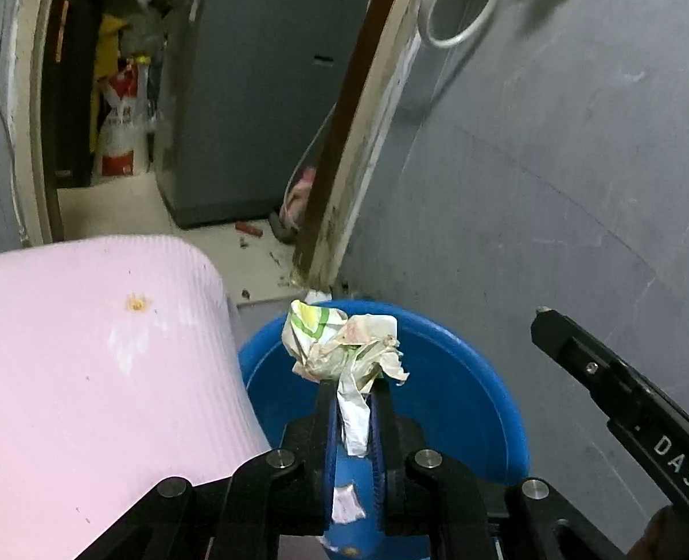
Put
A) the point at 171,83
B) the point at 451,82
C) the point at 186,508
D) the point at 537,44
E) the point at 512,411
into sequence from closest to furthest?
the point at 186,508 → the point at 512,411 → the point at 537,44 → the point at 451,82 → the point at 171,83

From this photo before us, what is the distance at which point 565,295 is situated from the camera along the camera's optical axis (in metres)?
0.534

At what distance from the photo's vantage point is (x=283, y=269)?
106.7 centimetres

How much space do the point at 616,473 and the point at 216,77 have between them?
1.289 meters

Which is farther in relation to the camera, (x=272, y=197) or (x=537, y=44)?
(x=272, y=197)

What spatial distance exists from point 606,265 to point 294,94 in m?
0.932

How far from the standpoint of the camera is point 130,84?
3.457 ft

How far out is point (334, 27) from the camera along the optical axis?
0.867m

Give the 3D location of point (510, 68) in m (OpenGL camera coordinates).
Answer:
(0.324, 0.424, -0.549)

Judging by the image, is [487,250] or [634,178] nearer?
[634,178]

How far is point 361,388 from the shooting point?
0.352 feet

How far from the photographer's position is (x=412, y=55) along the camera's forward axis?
25.29 inches

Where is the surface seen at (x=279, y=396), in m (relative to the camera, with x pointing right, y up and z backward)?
(-0.066, -0.118, -0.341)

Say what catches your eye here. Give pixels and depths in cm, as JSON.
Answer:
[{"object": "crumpled wrapper", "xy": [347, 344], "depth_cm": 12.1}]

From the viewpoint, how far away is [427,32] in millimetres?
511

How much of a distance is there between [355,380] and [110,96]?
5.023ft

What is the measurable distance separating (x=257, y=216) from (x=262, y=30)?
2.089ft

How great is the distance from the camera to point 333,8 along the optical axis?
0.816m
